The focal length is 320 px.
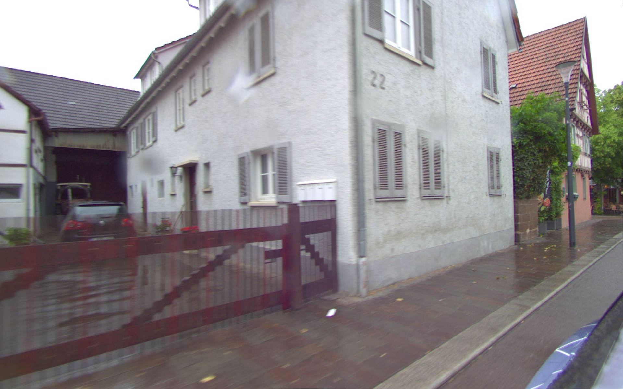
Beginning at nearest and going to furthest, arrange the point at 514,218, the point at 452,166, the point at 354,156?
the point at 354,156
the point at 452,166
the point at 514,218

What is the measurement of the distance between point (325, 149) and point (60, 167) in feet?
65.4

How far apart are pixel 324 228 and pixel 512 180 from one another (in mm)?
7280

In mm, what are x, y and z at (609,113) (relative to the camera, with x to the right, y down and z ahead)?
(24583, -6031, 26177)

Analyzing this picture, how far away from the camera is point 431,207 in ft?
20.2

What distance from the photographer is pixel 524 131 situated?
978 centimetres

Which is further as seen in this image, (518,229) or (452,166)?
(518,229)

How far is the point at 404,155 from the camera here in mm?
5641

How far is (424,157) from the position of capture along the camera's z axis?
19.9 ft

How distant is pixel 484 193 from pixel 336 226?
4.92 m

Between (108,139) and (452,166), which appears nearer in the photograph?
(452,166)

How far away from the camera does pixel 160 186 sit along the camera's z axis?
12944 mm

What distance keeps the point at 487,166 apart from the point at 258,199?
18.7 feet

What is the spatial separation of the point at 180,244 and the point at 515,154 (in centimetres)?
1049

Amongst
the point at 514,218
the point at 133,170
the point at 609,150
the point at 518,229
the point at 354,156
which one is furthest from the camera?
the point at 609,150

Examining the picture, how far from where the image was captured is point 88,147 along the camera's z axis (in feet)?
55.1

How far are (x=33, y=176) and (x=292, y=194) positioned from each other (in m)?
11.6

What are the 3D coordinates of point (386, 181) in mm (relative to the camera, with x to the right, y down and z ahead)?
(1287, -154, 5246)

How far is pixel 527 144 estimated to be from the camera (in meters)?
9.75

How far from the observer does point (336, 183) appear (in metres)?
4.97

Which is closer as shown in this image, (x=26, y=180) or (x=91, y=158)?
(x=26, y=180)

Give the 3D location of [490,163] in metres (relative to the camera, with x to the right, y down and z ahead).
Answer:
(4.67, -0.66, 8.21)

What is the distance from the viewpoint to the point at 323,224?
4713 millimetres
